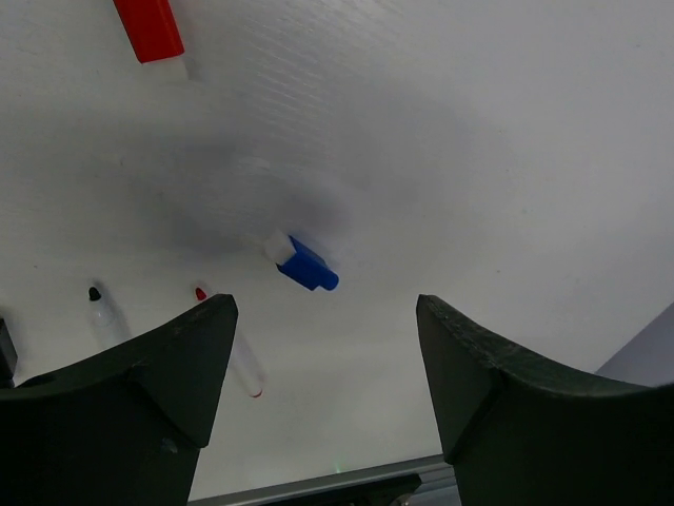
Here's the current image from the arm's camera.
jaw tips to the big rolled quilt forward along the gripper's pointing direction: Not in frame.
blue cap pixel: (308,264)
